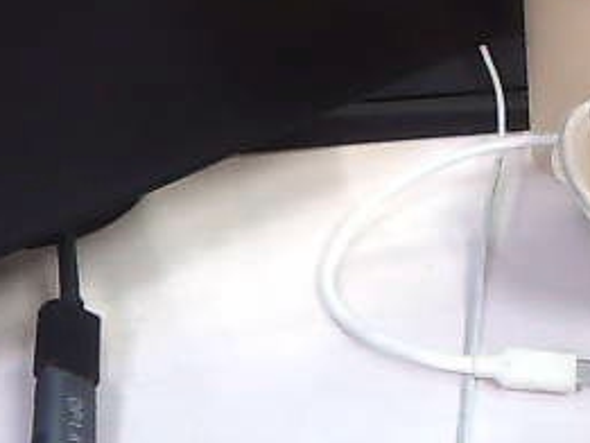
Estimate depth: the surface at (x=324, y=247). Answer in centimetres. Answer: approximately 40cm
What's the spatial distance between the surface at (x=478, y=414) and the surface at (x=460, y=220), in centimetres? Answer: approximately 11cm
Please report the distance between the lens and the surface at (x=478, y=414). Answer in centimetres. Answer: approximately 31cm
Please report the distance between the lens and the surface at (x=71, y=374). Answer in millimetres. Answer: approximately 318mm
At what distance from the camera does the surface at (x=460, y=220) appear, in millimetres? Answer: approximately 406mm
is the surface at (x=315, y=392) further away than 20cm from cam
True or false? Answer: true
